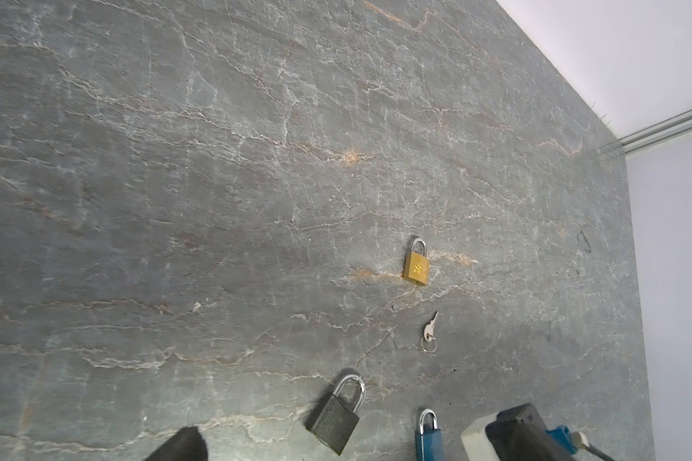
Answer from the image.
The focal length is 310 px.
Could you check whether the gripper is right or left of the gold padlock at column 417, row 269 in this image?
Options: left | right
left
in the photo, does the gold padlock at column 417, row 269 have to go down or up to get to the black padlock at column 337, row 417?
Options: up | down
down
